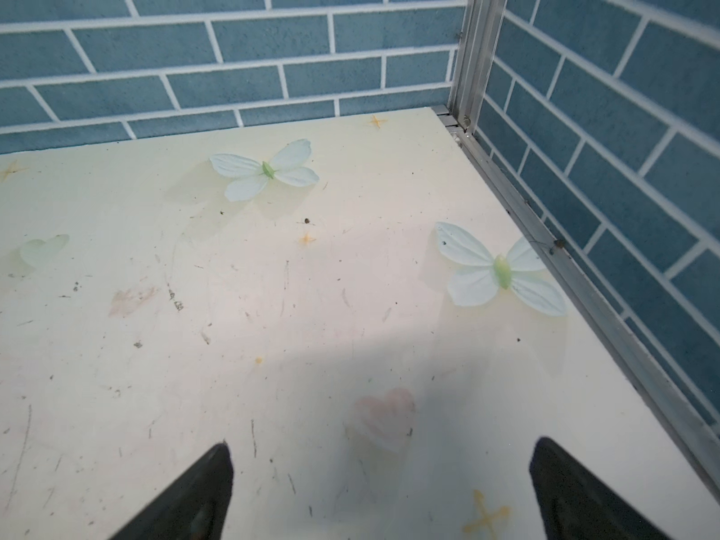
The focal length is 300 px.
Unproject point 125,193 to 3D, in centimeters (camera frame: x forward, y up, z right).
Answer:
(30.3, 6.7, -22.0)

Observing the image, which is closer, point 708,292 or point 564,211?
point 708,292

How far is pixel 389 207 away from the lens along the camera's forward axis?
28.3 cm

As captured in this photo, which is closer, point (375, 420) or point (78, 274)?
point (375, 420)

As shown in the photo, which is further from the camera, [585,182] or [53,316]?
[585,182]

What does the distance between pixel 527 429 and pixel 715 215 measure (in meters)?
0.186

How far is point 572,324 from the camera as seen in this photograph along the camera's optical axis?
0.675 feet

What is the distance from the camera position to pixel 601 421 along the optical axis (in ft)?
0.550

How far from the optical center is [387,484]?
0.504 ft

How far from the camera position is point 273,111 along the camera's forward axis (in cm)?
40.7

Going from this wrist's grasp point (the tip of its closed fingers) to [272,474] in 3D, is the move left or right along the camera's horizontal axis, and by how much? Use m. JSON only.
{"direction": "left", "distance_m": 0.050}

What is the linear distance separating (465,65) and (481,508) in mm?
443

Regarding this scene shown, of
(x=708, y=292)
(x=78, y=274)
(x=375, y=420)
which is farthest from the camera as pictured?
(x=78, y=274)

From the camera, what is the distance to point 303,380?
0.618 feet

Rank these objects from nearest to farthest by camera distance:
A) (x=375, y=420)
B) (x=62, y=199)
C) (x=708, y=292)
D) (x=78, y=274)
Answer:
(x=375, y=420)
(x=708, y=292)
(x=78, y=274)
(x=62, y=199)

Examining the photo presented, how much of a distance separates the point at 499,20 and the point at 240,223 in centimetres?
36.1

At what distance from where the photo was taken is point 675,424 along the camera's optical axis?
17.5 centimetres

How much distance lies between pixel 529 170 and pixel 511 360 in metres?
0.250

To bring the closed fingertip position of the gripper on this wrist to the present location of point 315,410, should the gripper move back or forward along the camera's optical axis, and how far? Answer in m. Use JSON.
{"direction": "forward", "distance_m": 0.085}

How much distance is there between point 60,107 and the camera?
36.3 centimetres

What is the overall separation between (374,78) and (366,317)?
1.067 ft

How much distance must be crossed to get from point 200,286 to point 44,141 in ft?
1.068

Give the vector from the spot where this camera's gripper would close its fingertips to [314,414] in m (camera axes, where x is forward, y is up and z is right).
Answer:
(0.084, -0.025, -0.030)

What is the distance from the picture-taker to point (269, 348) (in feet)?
0.662

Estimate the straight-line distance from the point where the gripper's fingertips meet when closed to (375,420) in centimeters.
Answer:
8.5

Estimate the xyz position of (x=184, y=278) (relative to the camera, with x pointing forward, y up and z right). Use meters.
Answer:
(0.239, -0.007, -0.132)

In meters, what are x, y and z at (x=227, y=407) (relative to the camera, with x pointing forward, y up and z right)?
(0.180, -0.076, -0.077)
